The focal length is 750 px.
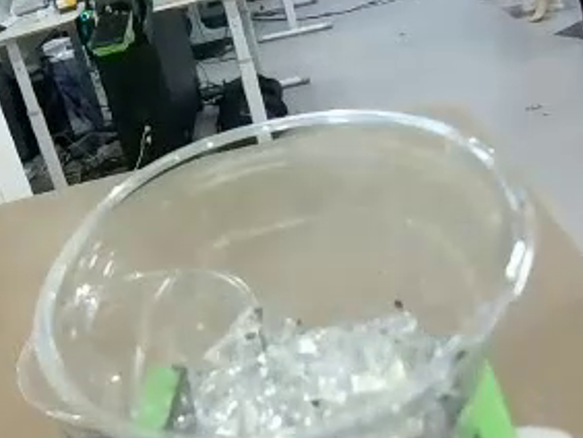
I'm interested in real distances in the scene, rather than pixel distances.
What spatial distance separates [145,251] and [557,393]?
0.31m

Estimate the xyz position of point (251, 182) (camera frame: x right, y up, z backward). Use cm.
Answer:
(-0.8, 0.8, -16.0)

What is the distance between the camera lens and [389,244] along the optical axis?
15.7cm

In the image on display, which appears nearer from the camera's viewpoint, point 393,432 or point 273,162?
point 393,432

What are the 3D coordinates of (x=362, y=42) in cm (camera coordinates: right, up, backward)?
(44.0, 106.5, -447.0)

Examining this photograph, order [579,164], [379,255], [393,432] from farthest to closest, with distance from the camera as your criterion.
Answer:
[579,164] > [379,255] > [393,432]

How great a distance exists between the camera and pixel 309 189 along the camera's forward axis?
0.525ft

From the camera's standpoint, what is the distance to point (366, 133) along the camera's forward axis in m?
0.15

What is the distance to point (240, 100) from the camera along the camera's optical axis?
139.34 inches

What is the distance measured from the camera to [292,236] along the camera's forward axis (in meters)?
0.16

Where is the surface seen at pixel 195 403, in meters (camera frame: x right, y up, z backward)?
(-0.016, -0.033, -0.129)

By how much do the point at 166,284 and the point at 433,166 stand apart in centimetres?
5.9

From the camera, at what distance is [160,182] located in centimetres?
15.4

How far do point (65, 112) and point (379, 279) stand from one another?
11.751 feet

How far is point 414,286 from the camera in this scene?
15.5cm

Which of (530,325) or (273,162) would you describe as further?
(530,325)

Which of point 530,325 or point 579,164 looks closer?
point 530,325

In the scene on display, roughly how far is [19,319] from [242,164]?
0.49m

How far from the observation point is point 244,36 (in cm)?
289.9

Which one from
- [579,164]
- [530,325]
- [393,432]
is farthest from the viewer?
[579,164]

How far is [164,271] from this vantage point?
15.4 cm

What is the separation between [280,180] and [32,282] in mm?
534

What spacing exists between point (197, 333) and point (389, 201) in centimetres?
4.8
